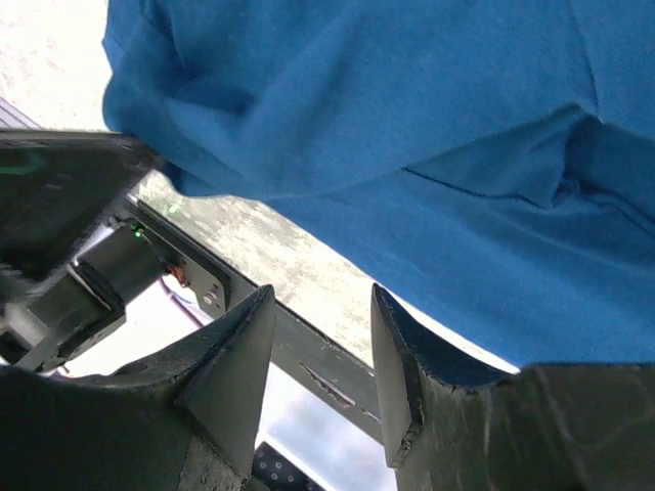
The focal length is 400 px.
<question>What forward advance puts the fingertips level with the blue cloth located at x=409, y=123? Reply in plain English.</question>
<answer>Along the tool axis, the blue cloth located at x=409, y=123 sits beyond the tool tip by 0.03 m.</answer>
<question>Hey, is the hand aimed at the blue cloth located at x=409, y=123 to within about 0.03 m?</question>
<answer>No.</answer>
